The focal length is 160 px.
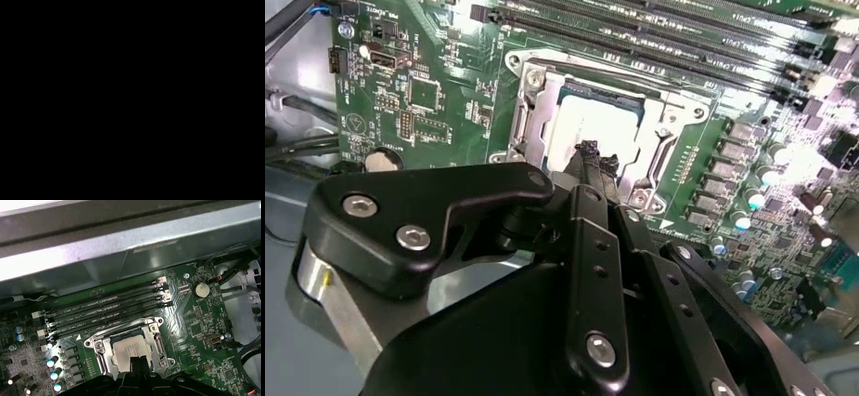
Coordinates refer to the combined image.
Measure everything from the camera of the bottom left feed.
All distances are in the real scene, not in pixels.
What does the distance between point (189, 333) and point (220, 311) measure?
0.179 ft

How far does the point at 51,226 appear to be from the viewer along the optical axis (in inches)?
1.96

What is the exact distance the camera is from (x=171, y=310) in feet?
0.696

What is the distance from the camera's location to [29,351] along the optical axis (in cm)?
18.6

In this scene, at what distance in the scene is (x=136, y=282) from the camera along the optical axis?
20.4 centimetres

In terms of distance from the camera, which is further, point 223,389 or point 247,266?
point 247,266

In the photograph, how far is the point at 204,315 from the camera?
0.218 meters

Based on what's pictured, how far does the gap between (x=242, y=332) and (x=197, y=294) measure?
0.340 feet

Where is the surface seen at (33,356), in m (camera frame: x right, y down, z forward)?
(-0.112, 0.066, 0.186)

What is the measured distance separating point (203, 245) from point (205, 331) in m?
0.126

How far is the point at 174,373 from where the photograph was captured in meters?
0.209

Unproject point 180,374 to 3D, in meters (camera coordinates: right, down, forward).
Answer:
(0.066, 0.096, 0.208)

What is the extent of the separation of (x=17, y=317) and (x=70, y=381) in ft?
0.318

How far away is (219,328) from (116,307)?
14.4 cm

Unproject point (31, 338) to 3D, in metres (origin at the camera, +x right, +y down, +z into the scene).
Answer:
(-0.114, 0.045, 0.187)

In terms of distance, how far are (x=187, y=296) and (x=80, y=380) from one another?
0.169 metres

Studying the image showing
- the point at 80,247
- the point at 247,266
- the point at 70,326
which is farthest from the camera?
the point at 247,266

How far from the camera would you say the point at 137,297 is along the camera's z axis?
20.3cm

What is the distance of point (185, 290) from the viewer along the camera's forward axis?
8.47 inches

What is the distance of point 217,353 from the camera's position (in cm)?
21.9

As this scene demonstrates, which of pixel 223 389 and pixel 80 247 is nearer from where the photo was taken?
pixel 80 247

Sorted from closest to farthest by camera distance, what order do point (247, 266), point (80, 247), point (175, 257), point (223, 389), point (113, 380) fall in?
point (80, 247)
point (113, 380)
point (175, 257)
point (223, 389)
point (247, 266)

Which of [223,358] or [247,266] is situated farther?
[247,266]
